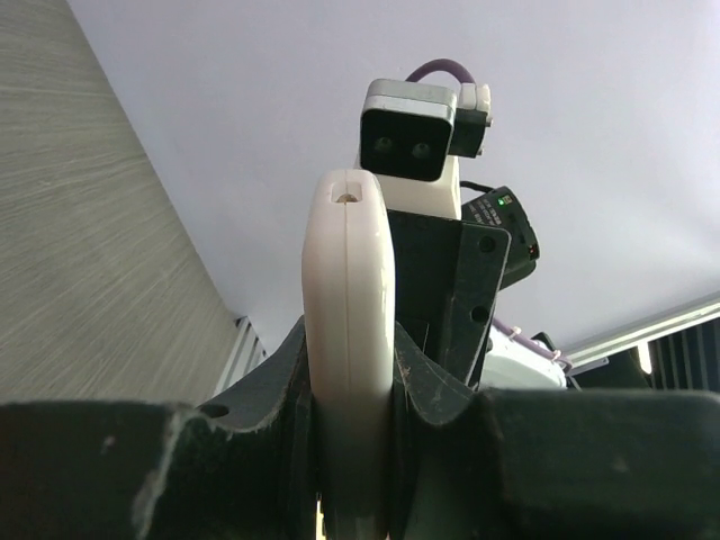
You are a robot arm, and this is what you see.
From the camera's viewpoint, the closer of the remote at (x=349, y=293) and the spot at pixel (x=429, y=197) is the remote at (x=349, y=293).
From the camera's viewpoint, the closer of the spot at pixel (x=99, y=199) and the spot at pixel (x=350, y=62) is the spot at pixel (x=99, y=199).
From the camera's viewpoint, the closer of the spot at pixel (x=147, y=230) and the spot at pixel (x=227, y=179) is the spot at pixel (x=147, y=230).
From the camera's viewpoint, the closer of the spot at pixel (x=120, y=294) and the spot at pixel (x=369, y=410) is the spot at pixel (x=369, y=410).
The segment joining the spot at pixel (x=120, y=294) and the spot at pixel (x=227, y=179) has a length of 0.284 m.
